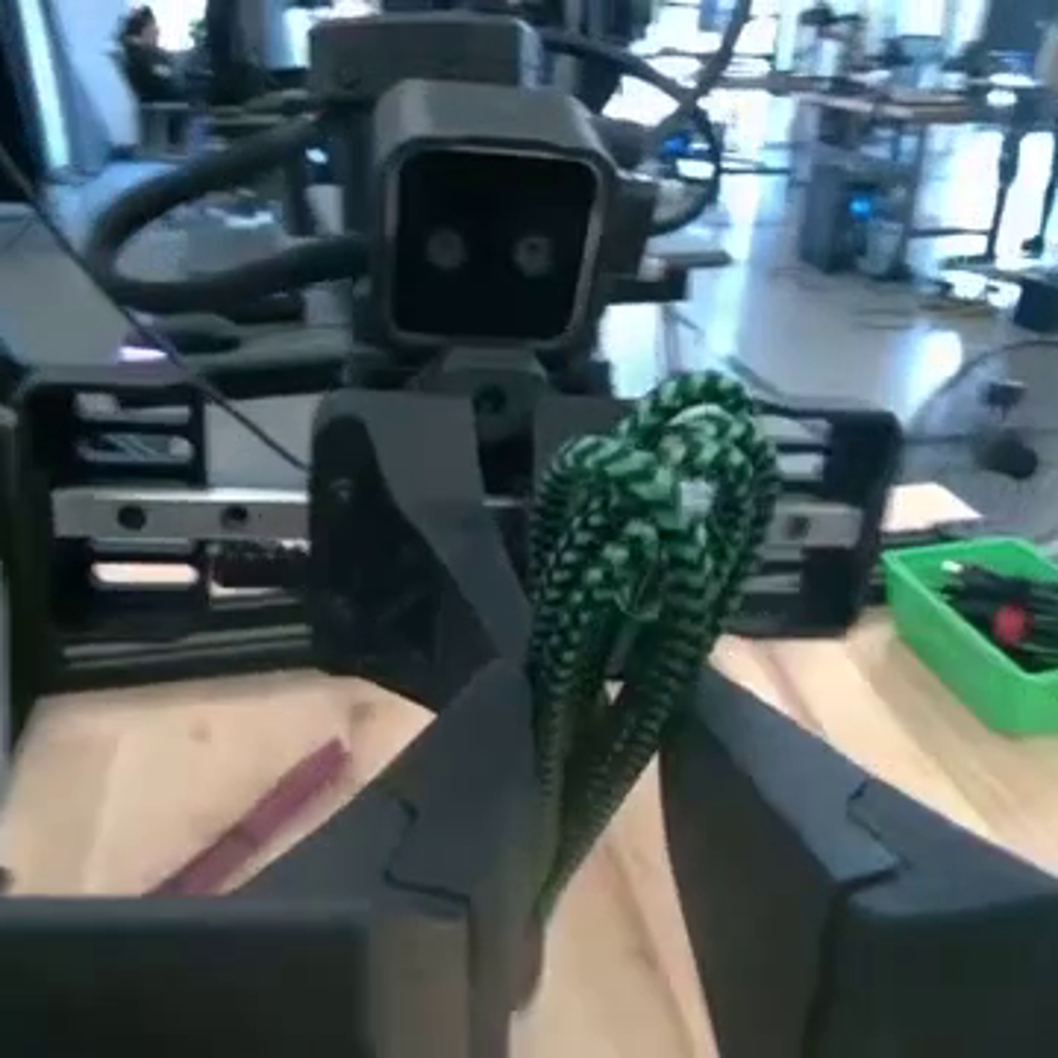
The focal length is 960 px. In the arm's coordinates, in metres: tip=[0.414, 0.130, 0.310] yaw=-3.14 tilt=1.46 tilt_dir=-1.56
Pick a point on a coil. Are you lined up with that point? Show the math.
Coil: pixel (580, 700)
Spot straight below the gripper: (602, 699)
Error right in the image ~ -0.003 m
Error up in the image ~ -0.009 m
Image right, in the arm's axes = (cos(yaw), sin(yaw)) = (cos(-3.14), sin(-3.14)) = (-1.000, -0.002)
Image up, in the arm's axes = (-sin(yaw), cos(yaw)) = (0.002, -1.000)
Move = error right * image right + error up * image up = -0.003 * (-1.000, -0.002) + (-0.009) * (0.002, -1.000) = (0.003, 0.009) m
New position = tip + move = (0.414, 0.130) + (0.003, 0.009) = (0.417, 0.139) m
Length of the move = sqrt(0.003**2 + 0.009**2) = 0.009 m
Lined up (within 0.02 m)? 0.009 < 0.02, so yes
